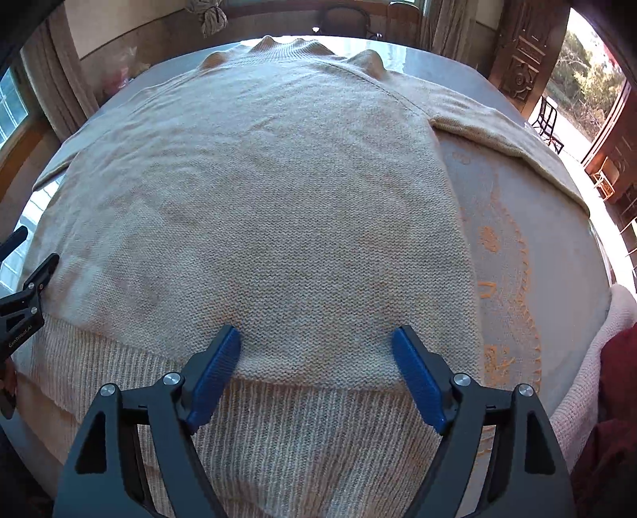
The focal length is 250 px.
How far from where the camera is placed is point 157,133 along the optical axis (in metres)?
0.194

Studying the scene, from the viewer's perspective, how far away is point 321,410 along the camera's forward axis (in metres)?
0.103

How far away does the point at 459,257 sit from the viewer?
0.417 ft

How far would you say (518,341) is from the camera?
4.33 inches

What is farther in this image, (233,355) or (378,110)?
(378,110)

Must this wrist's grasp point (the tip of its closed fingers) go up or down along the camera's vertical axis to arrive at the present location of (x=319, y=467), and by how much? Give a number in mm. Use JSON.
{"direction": "down", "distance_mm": 61}

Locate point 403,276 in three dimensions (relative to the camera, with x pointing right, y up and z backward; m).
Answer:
(0.049, -0.006, -0.128)

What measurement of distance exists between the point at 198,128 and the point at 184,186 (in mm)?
79

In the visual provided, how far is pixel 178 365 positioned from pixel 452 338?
5.83 inches

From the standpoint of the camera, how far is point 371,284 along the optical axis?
0.420 feet

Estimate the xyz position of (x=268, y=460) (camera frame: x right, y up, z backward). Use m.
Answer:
(-0.023, -0.096, -0.091)

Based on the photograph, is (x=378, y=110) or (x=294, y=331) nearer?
(x=294, y=331)

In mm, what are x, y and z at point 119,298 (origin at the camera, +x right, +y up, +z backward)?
(-133, -22, -126)

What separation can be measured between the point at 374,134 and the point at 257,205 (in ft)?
0.382

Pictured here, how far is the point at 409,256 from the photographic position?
0.132 metres

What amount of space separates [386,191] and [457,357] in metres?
0.111

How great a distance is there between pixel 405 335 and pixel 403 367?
15mm

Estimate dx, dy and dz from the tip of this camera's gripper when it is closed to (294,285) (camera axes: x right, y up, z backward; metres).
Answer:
(-0.012, 0.026, 0.000)

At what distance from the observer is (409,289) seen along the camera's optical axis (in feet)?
0.411

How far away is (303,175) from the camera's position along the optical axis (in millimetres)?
161

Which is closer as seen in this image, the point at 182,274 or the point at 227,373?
the point at 227,373

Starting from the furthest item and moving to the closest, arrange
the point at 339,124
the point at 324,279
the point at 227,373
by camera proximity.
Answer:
the point at 339,124, the point at 324,279, the point at 227,373

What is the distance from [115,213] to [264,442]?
0.206 m

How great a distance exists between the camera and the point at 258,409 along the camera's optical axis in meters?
0.104

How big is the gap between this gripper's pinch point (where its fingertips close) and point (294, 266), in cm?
3.9

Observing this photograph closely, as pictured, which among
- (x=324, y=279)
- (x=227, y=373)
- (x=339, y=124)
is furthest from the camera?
(x=339, y=124)

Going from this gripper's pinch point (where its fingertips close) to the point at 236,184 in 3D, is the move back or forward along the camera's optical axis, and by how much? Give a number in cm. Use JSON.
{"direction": "forward", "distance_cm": 3.1}
